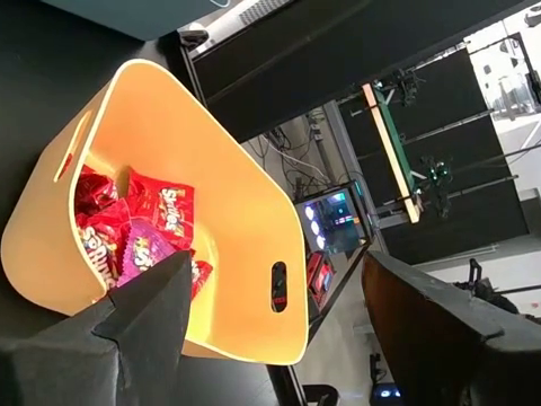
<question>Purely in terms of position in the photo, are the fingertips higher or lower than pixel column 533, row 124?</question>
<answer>Lower.</answer>
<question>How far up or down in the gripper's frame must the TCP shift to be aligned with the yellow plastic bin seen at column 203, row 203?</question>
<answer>Down by 9.3 cm.</answer>
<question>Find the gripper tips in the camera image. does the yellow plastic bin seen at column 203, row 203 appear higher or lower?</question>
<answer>Higher.</answer>
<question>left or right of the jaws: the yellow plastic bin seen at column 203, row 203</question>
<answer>Left.</answer>
